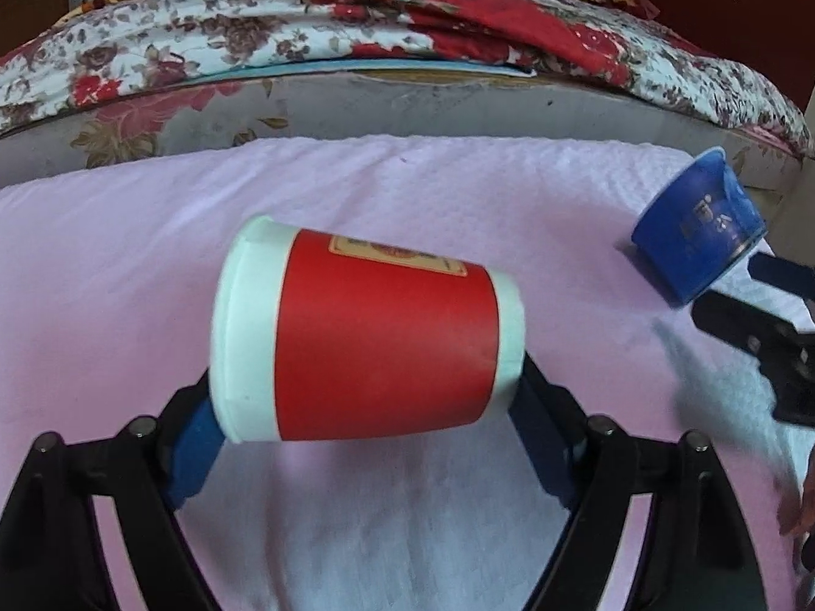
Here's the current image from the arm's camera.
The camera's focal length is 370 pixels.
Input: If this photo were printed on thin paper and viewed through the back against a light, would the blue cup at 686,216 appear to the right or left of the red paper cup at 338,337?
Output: left
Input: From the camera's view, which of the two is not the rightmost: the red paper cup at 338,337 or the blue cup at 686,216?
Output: the red paper cup
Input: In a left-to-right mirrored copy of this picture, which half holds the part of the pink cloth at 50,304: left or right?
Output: right
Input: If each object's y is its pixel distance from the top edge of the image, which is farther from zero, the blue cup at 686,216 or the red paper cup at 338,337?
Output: the red paper cup
